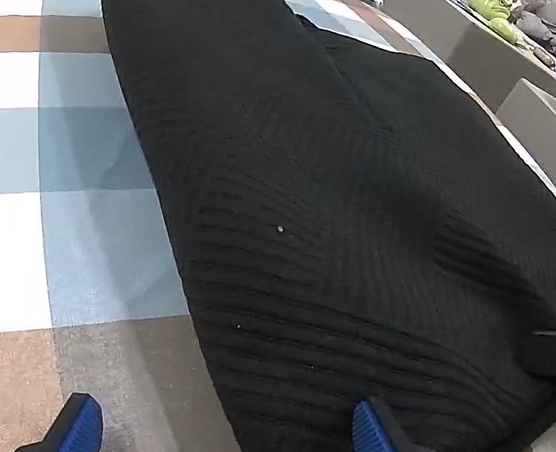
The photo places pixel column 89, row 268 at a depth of 7 in.
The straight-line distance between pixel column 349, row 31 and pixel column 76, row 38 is 14 in.
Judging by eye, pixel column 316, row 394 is 5 in from the camera.
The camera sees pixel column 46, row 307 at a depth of 6 in.
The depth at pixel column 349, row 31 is 22 in.
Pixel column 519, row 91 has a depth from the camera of 25 in.
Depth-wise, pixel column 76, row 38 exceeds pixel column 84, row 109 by 2 in.
